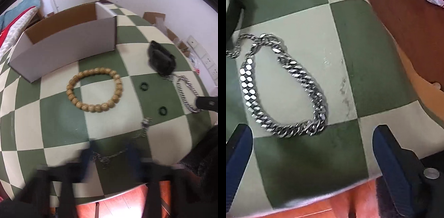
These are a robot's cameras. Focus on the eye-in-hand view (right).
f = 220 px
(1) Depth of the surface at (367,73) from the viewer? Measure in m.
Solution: approximately 0.142 m
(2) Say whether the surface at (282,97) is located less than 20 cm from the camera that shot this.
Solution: yes
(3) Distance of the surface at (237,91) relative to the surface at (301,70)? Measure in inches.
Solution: approximately 1.9 in
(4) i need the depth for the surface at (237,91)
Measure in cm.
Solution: approximately 14.7 cm
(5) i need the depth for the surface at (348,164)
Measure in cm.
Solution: approximately 14.7 cm
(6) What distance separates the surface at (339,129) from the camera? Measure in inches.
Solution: approximately 5.7 in
